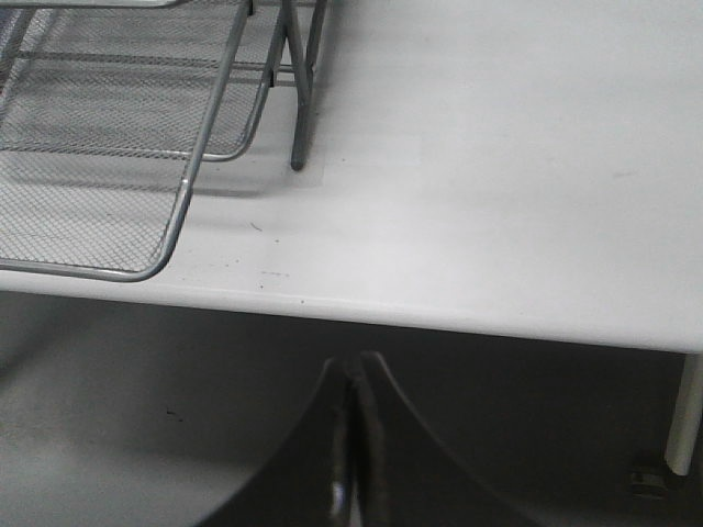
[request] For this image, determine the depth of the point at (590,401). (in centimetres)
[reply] ~88 cm.
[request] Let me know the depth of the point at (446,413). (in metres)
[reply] ~0.97 m.
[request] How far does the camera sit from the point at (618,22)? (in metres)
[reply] ~0.47 m.
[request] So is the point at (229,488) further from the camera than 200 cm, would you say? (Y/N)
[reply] N.
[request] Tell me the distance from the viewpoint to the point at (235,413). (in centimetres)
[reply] ~104 cm.
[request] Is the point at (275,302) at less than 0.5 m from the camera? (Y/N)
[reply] Y.
